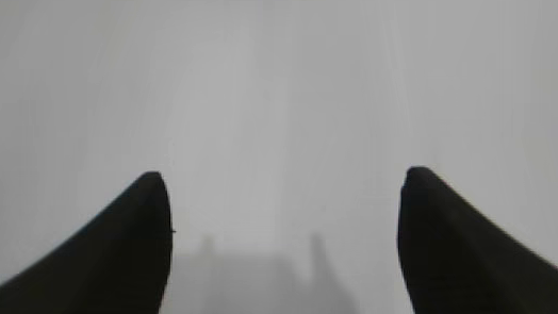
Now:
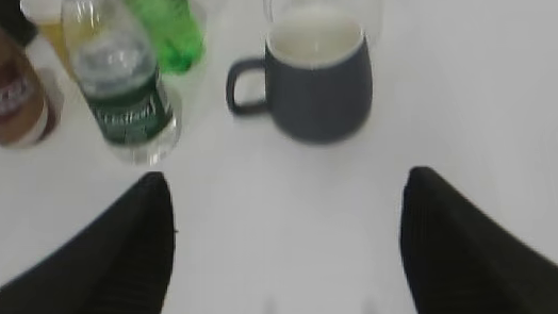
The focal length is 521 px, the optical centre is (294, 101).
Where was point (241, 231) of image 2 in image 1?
[161, 30]
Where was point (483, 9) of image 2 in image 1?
out of view
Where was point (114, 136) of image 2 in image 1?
out of view
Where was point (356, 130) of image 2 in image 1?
out of view
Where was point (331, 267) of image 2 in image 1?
[248, 62]
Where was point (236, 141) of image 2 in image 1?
out of view
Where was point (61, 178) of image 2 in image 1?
out of view
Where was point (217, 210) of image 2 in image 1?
[137, 11]
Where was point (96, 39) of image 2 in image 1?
out of view
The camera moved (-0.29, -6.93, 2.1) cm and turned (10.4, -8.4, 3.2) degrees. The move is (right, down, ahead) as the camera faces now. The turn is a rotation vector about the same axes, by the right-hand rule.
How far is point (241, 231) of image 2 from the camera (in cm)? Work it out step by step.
Match in image 1: (161, 30)
Lens distortion: small
Corrected for the turn = (161, 30) rotated by (-10.4, 8.4, -3.2) degrees = (240, 131)
Disparity in y = 131 - 231 = -100 px
Pixels from centre = 131 - 101 = 30 px
Depth = (focal length * move down - pixels from centre * move ahead) / disparity = (521 * (-6.93) - 30 * 2.1) / (-100) = (-3610.53 - 63) / (-100) = -3673.53 / (-100) = 36.7 cm
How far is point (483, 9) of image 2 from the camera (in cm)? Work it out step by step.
Match in image 1: out of view, so can't triangulate
Depth by eye: about 53.0 cm
